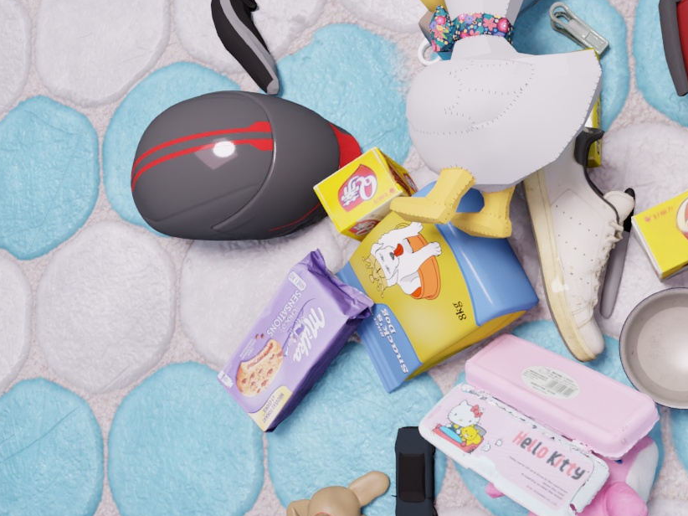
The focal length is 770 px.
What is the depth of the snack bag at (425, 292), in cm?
83.1
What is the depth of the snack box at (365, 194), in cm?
84.3
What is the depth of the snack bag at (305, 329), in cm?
87.0
